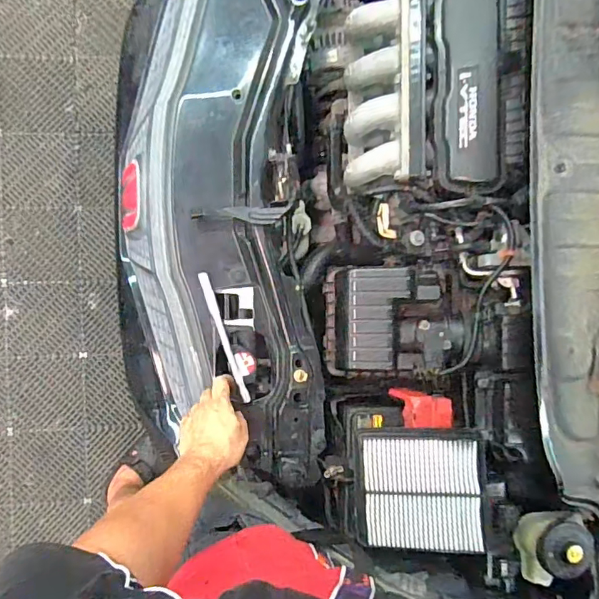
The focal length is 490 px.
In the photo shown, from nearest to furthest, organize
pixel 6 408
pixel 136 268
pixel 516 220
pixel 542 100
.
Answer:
pixel 542 100 → pixel 516 220 → pixel 136 268 → pixel 6 408

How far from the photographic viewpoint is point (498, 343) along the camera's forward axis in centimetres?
73.1

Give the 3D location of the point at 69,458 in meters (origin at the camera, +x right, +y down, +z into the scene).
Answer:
(-0.646, 0.447, 1.273)

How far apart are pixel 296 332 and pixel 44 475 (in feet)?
3.205

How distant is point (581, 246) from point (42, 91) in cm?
135.5

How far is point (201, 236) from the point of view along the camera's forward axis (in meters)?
0.743

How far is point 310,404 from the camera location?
2.423 feet

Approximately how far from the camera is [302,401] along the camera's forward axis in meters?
0.734

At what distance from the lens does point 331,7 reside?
91.7 centimetres

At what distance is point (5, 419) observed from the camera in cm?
124.4

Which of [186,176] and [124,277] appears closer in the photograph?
[186,176]

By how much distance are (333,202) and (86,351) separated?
2.706ft

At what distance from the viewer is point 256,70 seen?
2.514ft

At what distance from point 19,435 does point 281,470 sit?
93.0 cm

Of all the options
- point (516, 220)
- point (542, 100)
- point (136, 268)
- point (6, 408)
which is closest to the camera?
point (542, 100)

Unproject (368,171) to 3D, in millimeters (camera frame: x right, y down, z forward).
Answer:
(94, -185, 773)

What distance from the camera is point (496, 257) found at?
2.369ft

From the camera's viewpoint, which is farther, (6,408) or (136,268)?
(6,408)

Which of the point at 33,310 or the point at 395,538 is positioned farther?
the point at 33,310

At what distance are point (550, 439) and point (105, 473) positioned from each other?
3.619ft

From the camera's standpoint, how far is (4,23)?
1.333 metres

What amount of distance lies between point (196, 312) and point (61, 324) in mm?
752

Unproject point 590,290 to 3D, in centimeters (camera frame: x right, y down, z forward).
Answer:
(34.5, -0.6, 66.8)
